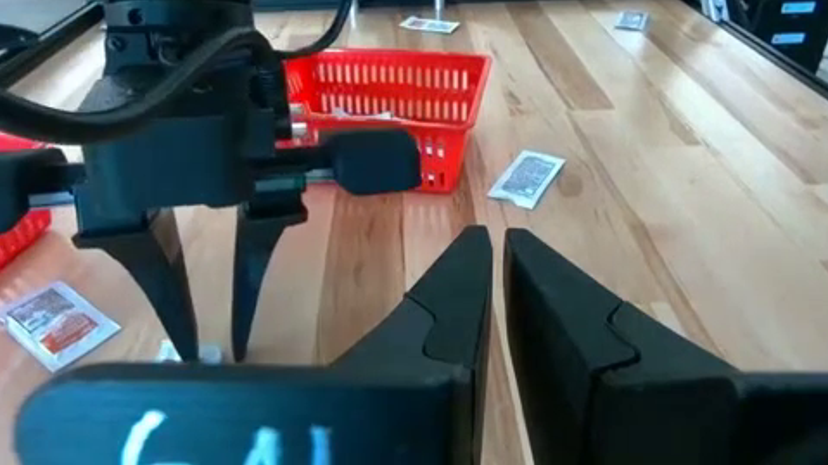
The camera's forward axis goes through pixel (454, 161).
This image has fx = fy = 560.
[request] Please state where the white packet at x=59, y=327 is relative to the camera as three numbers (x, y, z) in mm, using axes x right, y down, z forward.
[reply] (-196, 83, 275)
